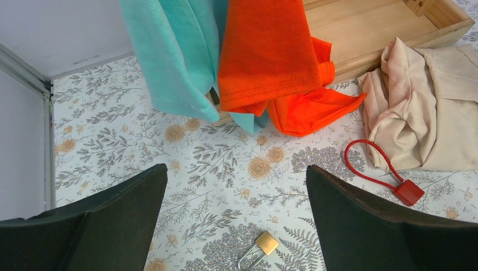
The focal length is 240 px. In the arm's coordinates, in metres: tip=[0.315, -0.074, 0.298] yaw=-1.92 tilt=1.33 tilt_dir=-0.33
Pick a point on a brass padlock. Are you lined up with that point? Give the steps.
Brass padlock: at (266, 242)
Spot straight below the gripper: (250, 225)
Error right in the picture ~ 0.025 m
Error up in the picture ~ -0.027 m
Picture right, in the arm's axes = (cos(yaw), sin(yaw)) = (cos(-1.92), sin(-1.92)) = (-0.342, -0.940)
Picture up, in the arm's axes = (-sin(yaw), cos(yaw)) = (0.940, -0.342)
Move = error right * picture right + error up * picture up = 0.025 * (-0.342, -0.940) + (-0.027) * (0.940, -0.342) = (-0.034, -0.014) m
Goal = tip + move = (0.315, -0.074) + (-0.034, -0.014) = (0.281, -0.088) m
Length of the move = sqrt((-0.034)**2 + (-0.014)**2) = 0.037 m
Lined up (within 0.02 m)? 0.037 >= 0.02, so no
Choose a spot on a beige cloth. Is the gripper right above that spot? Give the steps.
Beige cloth: at (420, 101)
Spot straight below the gripper: (250, 225)
Error right in the picture ~ 0.286 m
Error up in the picture ~ 0.181 m
Picture right, in the arm's axes = (cos(yaw), sin(yaw)) = (cos(-1.92), sin(-1.92)) = (-0.342, -0.940)
Picture up, in the arm's axes = (-sin(yaw), cos(yaw)) = (0.940, -0.342)
Move = error right * picture right + error up * picture up = 0.286 * (-0.342, -0.940) + 0.181 * (0.940, -0.342) = (0.072, -0.331) m
Goal = tip + move = (0.315, -0.074) + (0.072, -0.331) = (0.387, -0.405) m
Length of the move = sqrt(0.072**2 + (-0.331)**2) = 0.339 m
Lined up (within 0.02 m)? 0.339 >= 0.02, so no
